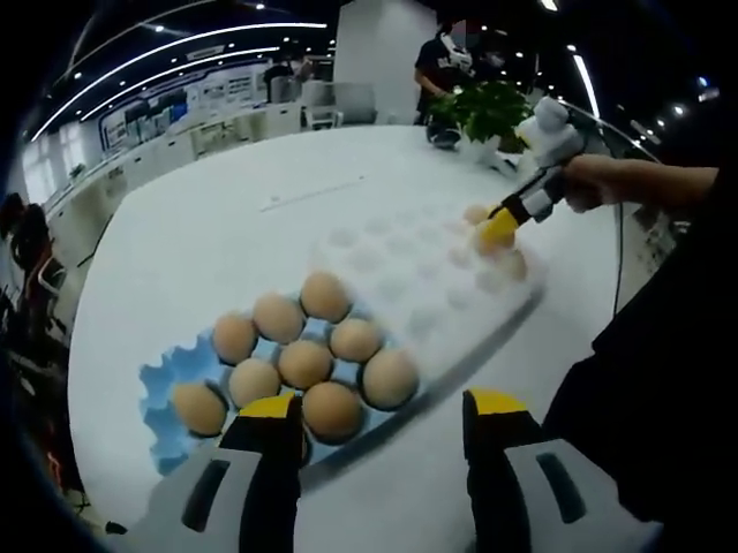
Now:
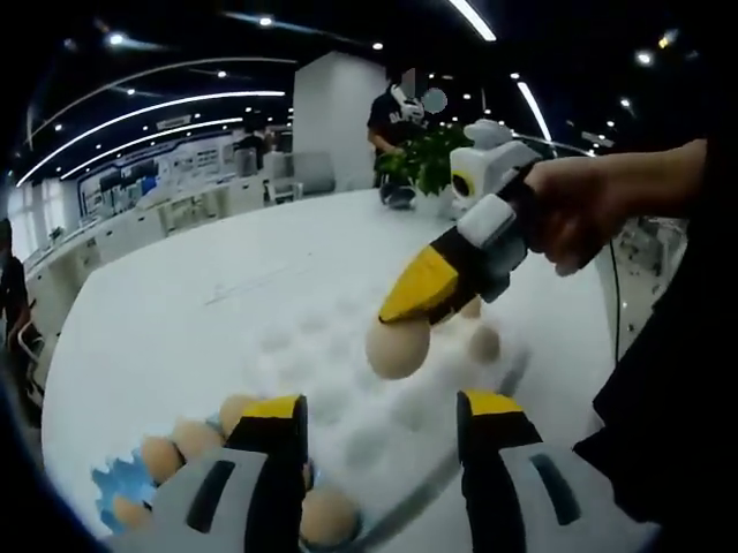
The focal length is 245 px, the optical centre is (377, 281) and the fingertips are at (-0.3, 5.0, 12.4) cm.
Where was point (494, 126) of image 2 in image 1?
[556, 106]
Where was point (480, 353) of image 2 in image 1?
[510, 272]
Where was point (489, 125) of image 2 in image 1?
[552, 105]
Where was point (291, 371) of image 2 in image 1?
[359, 263]
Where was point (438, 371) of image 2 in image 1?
[479, 278]
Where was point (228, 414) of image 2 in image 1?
[313, 290]
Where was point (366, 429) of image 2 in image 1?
[421, 311]
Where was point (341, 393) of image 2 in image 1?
[403, 282]
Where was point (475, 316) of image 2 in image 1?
[510, 244]
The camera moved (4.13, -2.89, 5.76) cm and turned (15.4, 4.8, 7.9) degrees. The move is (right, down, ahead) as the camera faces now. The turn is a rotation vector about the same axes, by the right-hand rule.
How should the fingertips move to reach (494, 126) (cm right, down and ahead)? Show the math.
Same point in image 1: (556, 106)
Lens distortion: too large to triangulate
Depth ≈ 16.3 cm
Right of the camera ≈ 10.1 cm
Down from the camera ≈ -13.4 cm
Offset = (right, down, depth) - fingertips = (10.1, -13.4, 16.3) - (-0.3, 5.0, 12.4) = (10.4, -18.4, 3.9) cm
Is that point where the fingertips would close? no
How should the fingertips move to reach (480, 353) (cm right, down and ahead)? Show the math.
Same point in image 1: (510, 272)
Lens distortion: too large to triangulate
Depth ≈ 23.1 cm
Right of the camera ≈ 10.7 cm
Down from the camera ≈ 7.5 cm
Offset = (right, down, depth) - fingertips = (10.7, 7.5, 23.1) - (-0.3, 5.0, 12.4) = (11.0, 2.5, 10.7) cm
Is that point where the fingertips would close? no
